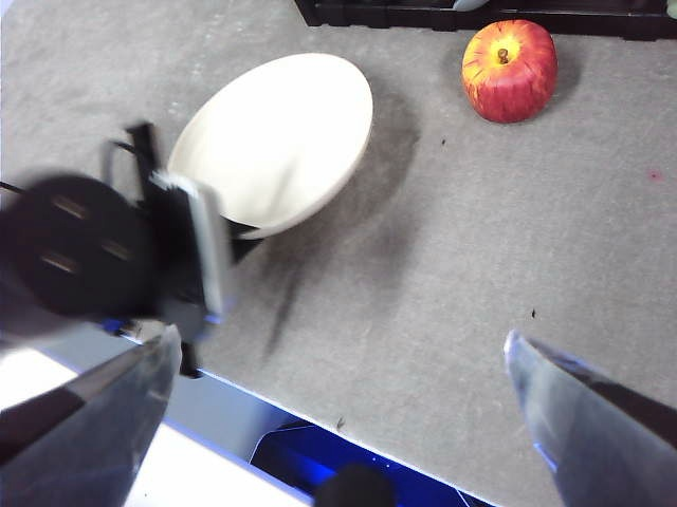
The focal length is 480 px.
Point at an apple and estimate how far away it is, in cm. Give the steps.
Pixel: (508, 71)
Edges: (461, 71), (556, 71)
Size in the image = 556 - 461 = 95 px
Physical size ~ 6.7 cm
Distance from the camera = focal length * physical size / size in the image = 480 * 6.7 / 95 = 33.9 cm
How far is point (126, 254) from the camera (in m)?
0.239
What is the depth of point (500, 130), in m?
0.398
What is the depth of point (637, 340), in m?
0.311
